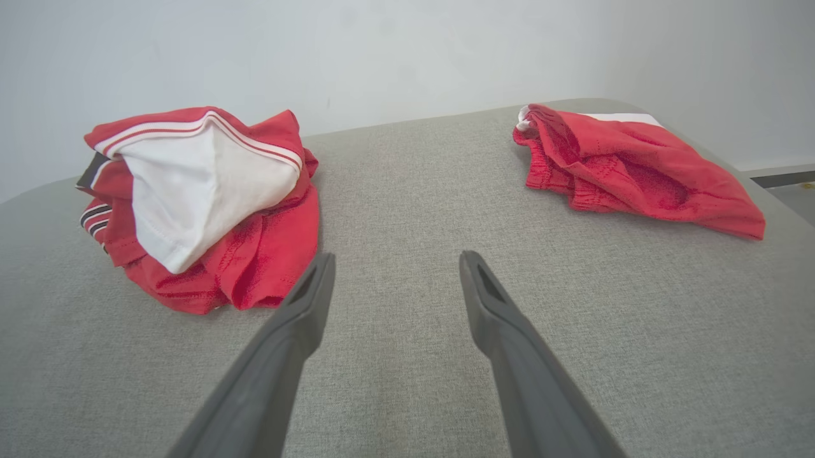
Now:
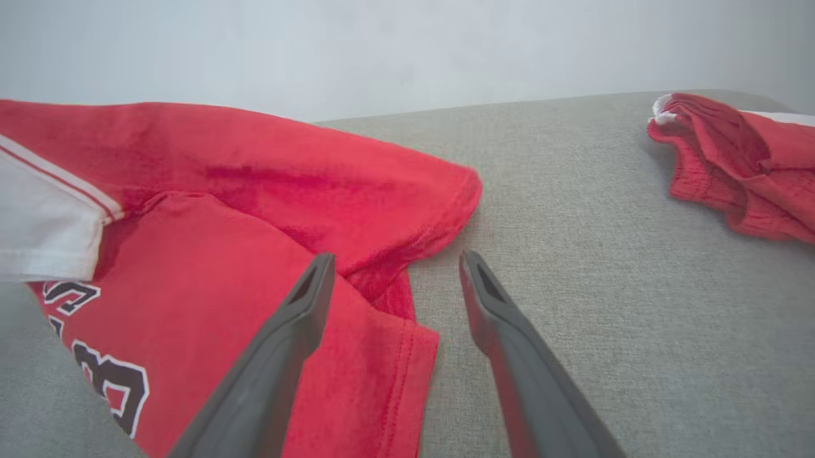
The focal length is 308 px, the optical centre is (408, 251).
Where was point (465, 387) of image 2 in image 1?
[356, 355]
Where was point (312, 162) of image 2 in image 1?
hidden
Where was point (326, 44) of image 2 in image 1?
[248, 74]
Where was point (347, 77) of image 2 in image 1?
[271, 104]
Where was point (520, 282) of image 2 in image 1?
[404, 266]
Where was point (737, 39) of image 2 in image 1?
[605, 54]
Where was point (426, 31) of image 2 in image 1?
[340, 59]
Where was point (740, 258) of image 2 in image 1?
[576, 229]
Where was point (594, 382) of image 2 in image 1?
[456, 336]
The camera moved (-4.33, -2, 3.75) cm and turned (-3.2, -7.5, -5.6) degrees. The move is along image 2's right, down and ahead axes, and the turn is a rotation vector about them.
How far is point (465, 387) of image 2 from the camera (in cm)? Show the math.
In image 1: (356, 355)
Lens distortion: small
Without the rotation = (356, 355) rotated by (3.2, 7.5, 5.6) degrees = (389, 331)
Shift in x = 389 - 465 = -76 px
Pixels from centre = 389 - 408 = -19 px
Depth = (focal length · move right - pixels from centre · move ahead) / shift = (308 · (-4.33) - (-19) · 3.75) / (-76) = (-1333.64 - (-71.25)) / (-76) = -1262.39 / (-76) = 16.6 cm
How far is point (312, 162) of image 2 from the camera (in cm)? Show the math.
In image 1: hidden, so can't triangulate
Estimated depth ≈ 22.3 cm
